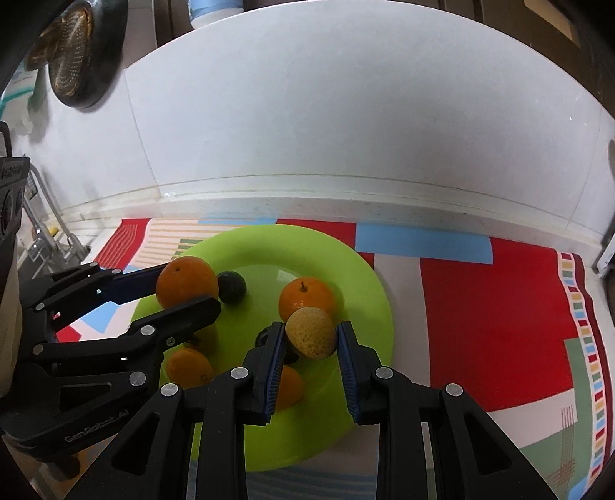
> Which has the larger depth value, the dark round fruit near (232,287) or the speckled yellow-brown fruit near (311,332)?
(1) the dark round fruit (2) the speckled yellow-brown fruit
(1)
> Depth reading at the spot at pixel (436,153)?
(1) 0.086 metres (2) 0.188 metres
(2)
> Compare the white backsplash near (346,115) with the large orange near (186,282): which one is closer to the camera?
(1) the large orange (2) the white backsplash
(1)
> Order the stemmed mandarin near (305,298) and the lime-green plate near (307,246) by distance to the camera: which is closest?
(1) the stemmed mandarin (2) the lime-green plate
(1)
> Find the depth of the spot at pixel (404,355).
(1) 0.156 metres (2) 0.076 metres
(1)
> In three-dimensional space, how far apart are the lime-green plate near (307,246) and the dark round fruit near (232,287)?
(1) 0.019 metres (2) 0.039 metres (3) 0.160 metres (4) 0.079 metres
(4)
